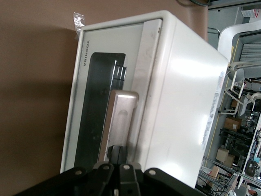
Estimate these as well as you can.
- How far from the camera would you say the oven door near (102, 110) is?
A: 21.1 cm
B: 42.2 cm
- A
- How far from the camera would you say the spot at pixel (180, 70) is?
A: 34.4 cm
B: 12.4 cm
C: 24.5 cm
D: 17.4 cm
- D
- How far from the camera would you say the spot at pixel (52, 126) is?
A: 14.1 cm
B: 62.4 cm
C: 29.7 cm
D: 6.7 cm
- C
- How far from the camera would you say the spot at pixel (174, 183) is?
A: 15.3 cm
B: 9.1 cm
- B
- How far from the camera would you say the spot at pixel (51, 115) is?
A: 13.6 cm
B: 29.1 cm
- B
